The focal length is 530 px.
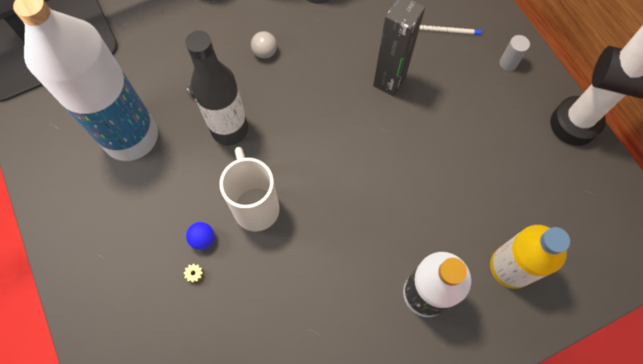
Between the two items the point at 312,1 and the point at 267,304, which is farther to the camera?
the point at 312,1

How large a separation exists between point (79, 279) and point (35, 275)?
0.210 ft

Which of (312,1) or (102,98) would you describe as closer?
(102,98)

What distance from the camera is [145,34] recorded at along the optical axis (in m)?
0.908

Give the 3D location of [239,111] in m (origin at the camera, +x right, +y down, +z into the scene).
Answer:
(-0.119, -0.102, 0.768)

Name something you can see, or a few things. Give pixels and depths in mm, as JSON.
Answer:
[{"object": "bottle", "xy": [85, 79], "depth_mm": 622}, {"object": "pen", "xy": [450, 30], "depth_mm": 904}]

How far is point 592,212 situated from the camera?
796mm

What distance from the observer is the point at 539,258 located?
0.642m

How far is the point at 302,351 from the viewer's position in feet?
2.382

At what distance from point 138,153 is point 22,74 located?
251 mm

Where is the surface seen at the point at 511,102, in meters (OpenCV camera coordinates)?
(0.309, -0.130, 0.862)

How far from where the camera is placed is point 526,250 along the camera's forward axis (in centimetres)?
65.2

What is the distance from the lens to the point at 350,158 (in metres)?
0.827

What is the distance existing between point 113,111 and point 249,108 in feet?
0.735

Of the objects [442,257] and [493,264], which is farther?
[493,264]

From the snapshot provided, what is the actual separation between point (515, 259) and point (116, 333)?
54.4 centimetres

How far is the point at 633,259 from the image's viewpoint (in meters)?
0.771

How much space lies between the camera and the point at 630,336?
137.5cm
